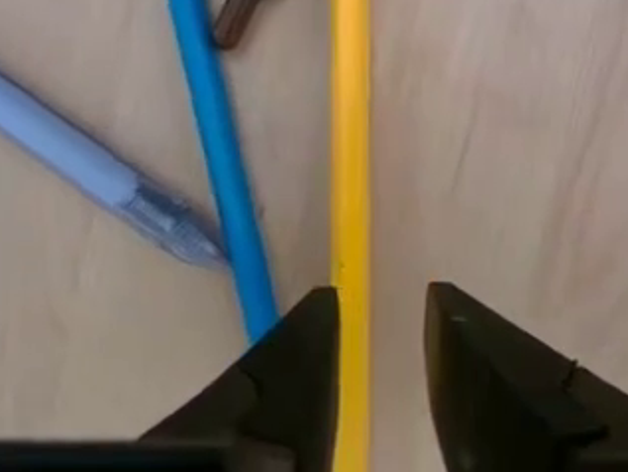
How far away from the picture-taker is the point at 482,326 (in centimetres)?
8.9

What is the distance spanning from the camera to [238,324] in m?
0.14

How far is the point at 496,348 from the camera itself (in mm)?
81

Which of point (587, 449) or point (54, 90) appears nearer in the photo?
point (587, 449)

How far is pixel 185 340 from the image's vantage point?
13.7cm

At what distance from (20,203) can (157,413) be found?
54 mm

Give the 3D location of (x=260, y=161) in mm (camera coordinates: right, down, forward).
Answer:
(-11, -15, 132)

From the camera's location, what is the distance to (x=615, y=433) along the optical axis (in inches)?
2.43

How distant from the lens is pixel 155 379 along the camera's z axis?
0.457 feet

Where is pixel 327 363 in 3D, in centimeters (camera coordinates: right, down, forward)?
(0.2, 1.8, 9.2)

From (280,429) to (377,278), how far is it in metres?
0.07

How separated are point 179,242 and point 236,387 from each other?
0.06m

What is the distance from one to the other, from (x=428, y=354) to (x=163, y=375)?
0.238 ft

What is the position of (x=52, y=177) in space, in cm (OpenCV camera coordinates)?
(-5.6, -1.3, 13.6)

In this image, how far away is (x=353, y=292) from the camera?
128mm

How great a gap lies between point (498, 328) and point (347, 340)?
0.153 ft

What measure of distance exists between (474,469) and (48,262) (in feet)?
0.33

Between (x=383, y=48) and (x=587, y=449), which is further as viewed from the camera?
(x=383, y=48)

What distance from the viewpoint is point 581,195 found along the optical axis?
13.1 centimetres

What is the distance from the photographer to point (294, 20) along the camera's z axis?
129mm
